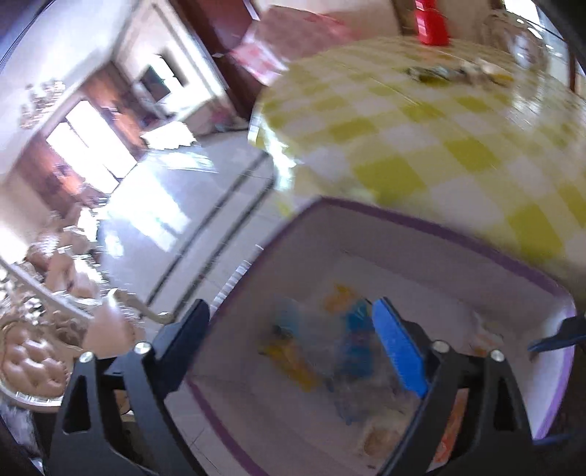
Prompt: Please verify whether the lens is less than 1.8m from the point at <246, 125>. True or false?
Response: False

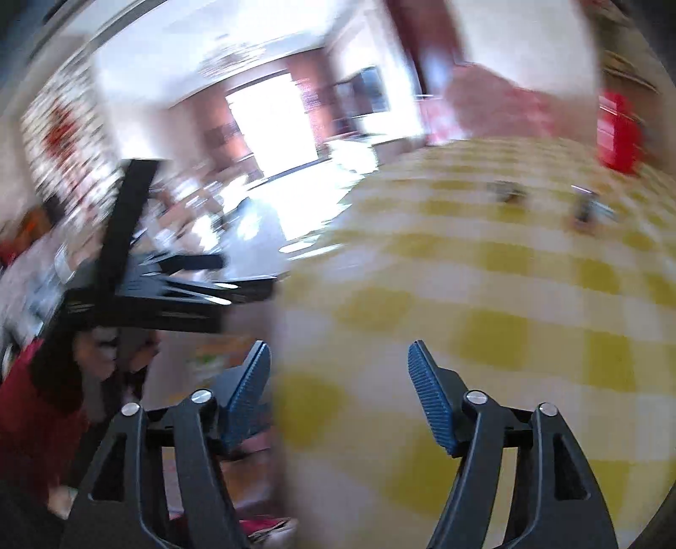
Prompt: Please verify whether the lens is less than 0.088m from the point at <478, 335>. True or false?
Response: False

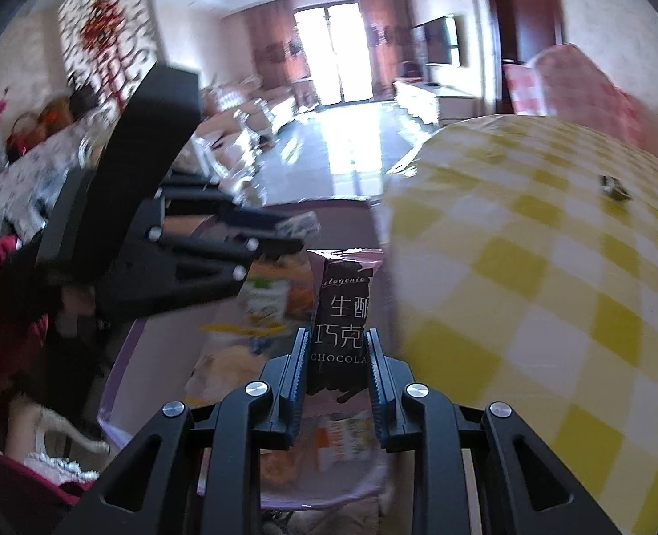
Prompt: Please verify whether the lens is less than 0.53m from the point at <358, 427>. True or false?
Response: True

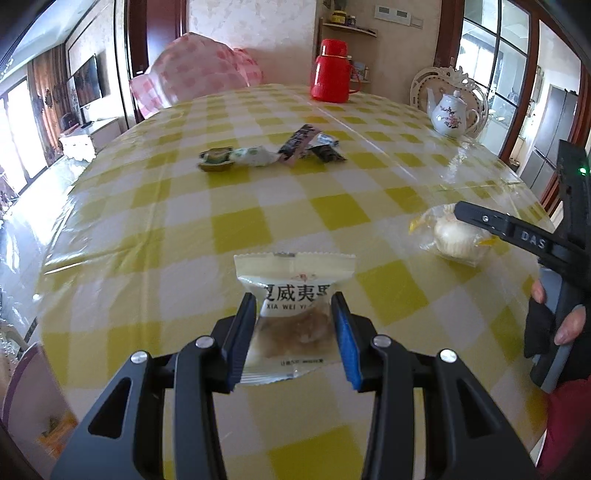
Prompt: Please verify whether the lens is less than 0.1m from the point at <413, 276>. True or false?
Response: False

